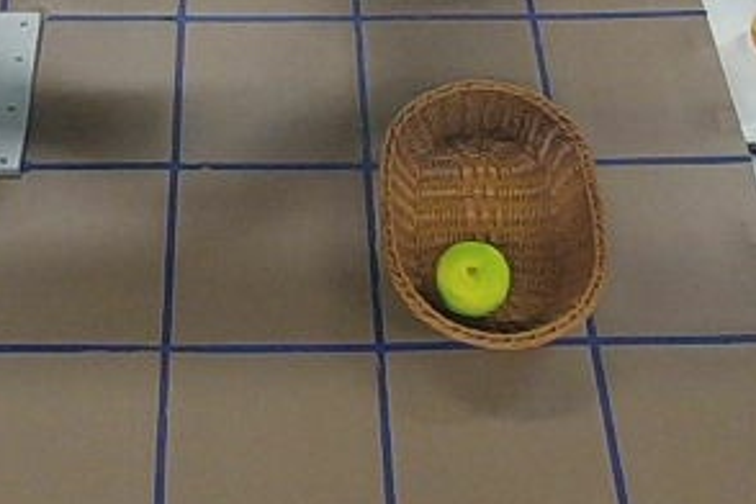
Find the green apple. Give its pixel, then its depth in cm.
(474, 279), 100.8 cm
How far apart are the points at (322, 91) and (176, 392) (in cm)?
44.2
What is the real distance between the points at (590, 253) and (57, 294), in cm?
60.2
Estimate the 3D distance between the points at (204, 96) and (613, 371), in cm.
59.6
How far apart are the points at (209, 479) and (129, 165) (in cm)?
40.2
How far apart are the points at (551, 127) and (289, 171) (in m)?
0.321
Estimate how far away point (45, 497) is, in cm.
98.2
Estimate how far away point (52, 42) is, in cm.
127.8
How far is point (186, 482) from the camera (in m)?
0.990
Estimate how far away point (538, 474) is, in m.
0.992
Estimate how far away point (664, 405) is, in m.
1.027
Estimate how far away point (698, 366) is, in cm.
104.4
